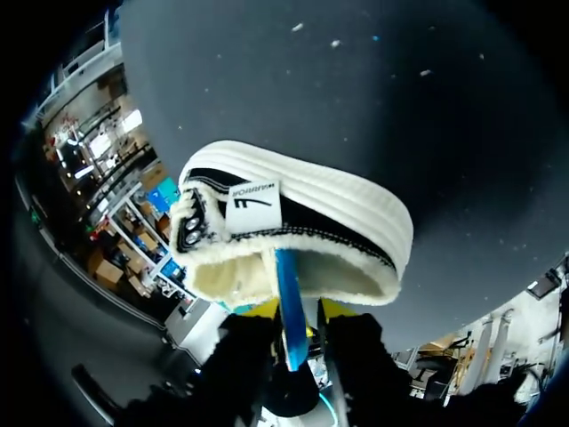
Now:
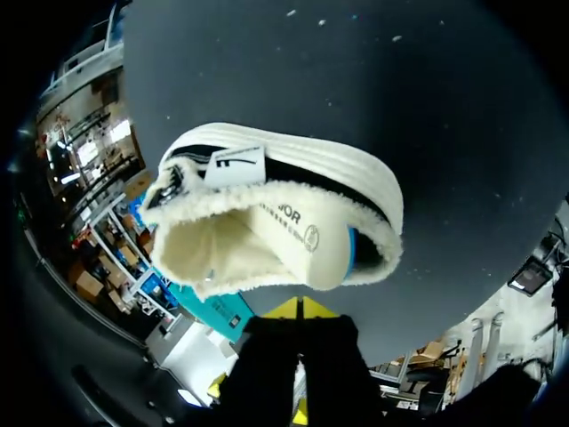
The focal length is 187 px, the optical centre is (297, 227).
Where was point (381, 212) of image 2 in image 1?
[387, 256]
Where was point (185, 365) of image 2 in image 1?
[203, 344]
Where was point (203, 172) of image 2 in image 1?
[223, 205]
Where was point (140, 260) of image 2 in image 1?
[159, 244]
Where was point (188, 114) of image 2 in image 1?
[200, 124]
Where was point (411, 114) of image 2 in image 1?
[428, 154]
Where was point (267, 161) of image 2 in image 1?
[282, 201]
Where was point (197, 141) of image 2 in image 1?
[214, 165]
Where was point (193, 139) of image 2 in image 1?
[209, 161]
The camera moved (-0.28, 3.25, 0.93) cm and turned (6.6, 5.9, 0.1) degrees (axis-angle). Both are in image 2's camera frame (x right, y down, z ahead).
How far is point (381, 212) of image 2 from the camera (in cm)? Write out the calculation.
In image 1: (387, 256)
Lens distortion: too large to triangulate
Depth ≈ 8.3 cm
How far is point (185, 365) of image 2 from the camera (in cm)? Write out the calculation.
In image 1: (203, 344)
Lens distortion: too large to triangulate
Depth ≈ 273.5 cm
